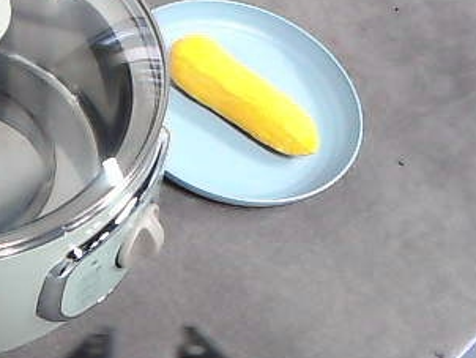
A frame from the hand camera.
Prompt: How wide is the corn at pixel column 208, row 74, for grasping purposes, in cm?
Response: 4.1 cm

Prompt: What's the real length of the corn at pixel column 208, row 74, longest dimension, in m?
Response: 0.134 m

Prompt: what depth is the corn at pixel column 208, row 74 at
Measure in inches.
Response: 21.1 in

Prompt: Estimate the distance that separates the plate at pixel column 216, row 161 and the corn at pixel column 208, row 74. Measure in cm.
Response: 6.6 cm

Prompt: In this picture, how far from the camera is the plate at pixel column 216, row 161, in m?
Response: 0.529 m

